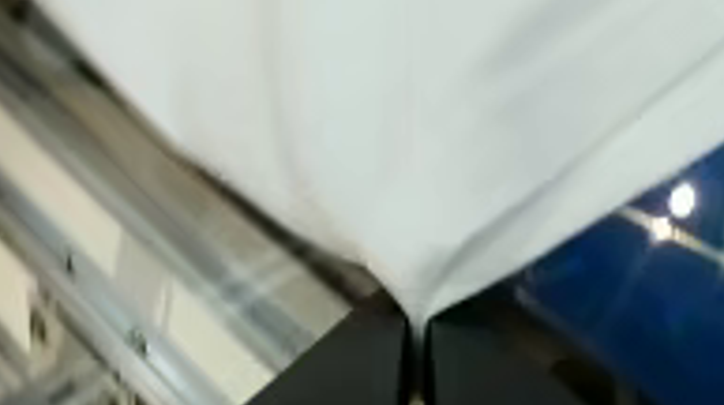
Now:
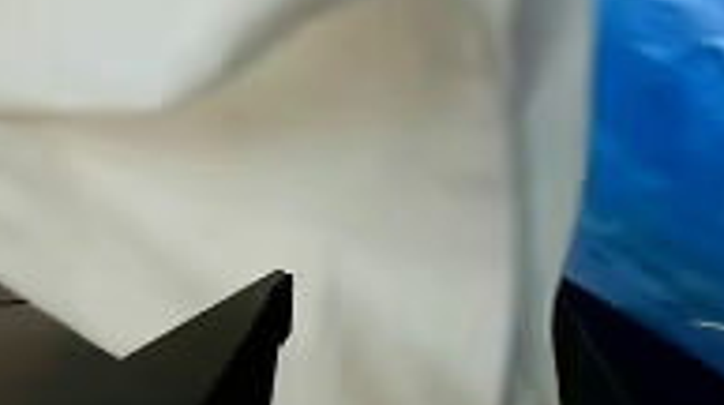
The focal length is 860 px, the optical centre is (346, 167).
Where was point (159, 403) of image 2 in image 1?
on the gripper
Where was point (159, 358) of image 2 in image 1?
on the gripper
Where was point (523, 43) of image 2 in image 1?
out of view
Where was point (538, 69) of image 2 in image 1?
out of view
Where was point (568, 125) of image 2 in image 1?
out of view
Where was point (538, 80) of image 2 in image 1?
out of view
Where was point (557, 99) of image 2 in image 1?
out of view
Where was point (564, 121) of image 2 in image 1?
out of view
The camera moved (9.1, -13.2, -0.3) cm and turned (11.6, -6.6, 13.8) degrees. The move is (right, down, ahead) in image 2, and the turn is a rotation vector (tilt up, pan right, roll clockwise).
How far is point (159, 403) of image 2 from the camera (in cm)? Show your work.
Match in image 1: it moves with the camera, so can't triangulate
Depth by eye ≈ 11.0 cm
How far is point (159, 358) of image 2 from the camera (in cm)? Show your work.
Match in image 1: it moves with the camera, so can't triangulate
Depth by eye ≈ 12.3 cm
